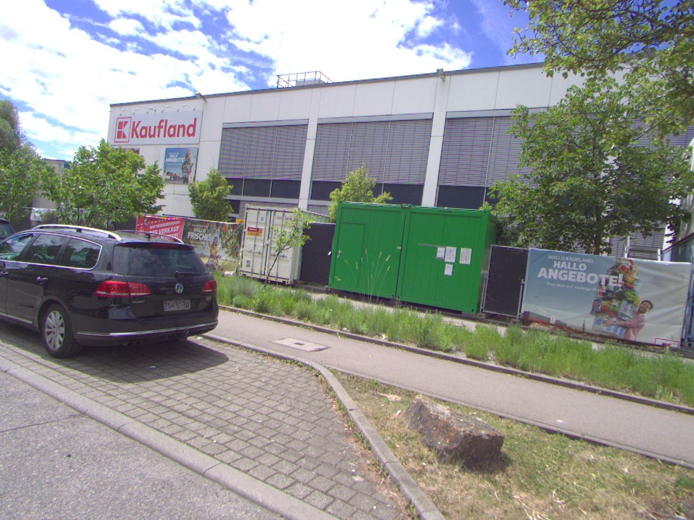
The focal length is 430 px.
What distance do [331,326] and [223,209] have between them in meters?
15.6

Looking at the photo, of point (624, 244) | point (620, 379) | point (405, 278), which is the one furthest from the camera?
point (624, 244)

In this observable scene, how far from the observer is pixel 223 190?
70.5 ft

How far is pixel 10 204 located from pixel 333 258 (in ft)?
50.4

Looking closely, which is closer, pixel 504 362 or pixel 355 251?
pixel 504 362

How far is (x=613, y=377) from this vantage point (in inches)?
226

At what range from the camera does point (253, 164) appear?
28.6 meters

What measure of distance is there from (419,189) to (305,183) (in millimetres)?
7326

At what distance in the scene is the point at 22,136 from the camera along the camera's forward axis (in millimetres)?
67042

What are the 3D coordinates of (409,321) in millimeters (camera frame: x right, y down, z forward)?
(1165, 1108, 7974)

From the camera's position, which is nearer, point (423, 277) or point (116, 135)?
point (423, 277)

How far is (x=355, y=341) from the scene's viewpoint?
282 inches

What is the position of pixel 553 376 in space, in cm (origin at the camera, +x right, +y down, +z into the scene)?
(293, 160, 597)

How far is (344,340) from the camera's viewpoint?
7.20 metres

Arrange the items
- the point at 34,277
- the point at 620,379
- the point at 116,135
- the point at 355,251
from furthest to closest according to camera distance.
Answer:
the point at 116,135, the point at 355,251, the point at 620,379, the point at 34,277

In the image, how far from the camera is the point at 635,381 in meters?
5.64

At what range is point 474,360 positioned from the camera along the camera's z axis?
250 inches

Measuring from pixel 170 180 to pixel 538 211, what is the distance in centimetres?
2817

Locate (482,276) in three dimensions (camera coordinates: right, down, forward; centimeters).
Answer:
(383, 44, 1197)

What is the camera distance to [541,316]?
1097 cm

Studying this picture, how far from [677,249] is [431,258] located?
23.5 feet

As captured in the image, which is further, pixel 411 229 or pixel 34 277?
pixel 411 229

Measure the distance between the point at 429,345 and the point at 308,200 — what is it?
65.8 feet
